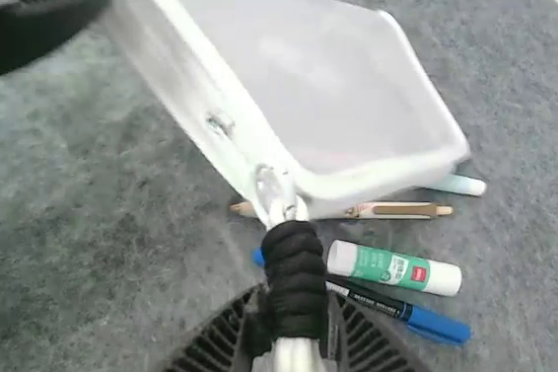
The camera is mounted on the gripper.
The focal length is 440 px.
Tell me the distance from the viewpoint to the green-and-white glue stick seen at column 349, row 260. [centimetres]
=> 26.1 cm
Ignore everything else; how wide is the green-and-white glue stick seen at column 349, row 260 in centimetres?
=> 1.9 cm
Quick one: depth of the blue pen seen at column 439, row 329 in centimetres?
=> 27.1 cm
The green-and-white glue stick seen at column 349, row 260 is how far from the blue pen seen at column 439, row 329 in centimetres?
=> 7.0 cm
